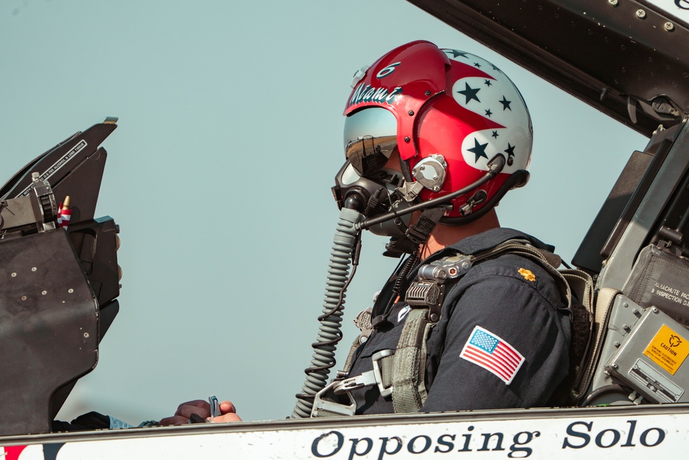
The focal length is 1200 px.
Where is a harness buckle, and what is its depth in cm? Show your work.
Pixel: (366, 377)
Edges: (335, 394), (394, 353)
Apparent size = sqrt((394 - 335)**2 + (394 - 353)**2) = 72 px
Actual size ~ 10.5 cm
Distance from the camera = focal length * actual size / apparent size = 1200 * 10.5 / 72 = 175.0 cm
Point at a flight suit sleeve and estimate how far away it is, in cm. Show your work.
Pixel: (499, 343)
Edges: (439, 411), (553, 281)
Apparent size = sqrt((553 - 439)**2 + (411 - 281)**2) = 173 px
Actual size ~ 23.9 cm
Distance from the camera = focal length * actual size / apparent size = 1200 * 23.9 / 173 = 165.8 cm
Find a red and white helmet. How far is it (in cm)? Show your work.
Pixel: (439, 125)
Edges: (352, 86), (528, 163)
Apparent size = sqrt((528 - 352)**2 + (163 - 86)**2) = 192 px
Actual size ~ 31.6 cm
Distance from the camera = focal length * actual size / apparent size = 1200 * 31.6 / 192 = 197.5 cm
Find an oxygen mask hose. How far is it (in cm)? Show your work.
Pixel: (330, 310)
Edges: (303, 418), (353, 209)
Apparent size = sqrt((353 - 303)**2 + (418 - 209)**2) = 215 px
Actual size ~ 35.0 cm
Distance from the camera = focal length * actual size / apparent size = 1200 * 35.0 / 215 = 195.3 cm
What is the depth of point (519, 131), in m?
1.995
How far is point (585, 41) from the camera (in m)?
1.907
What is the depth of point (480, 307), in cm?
166.4
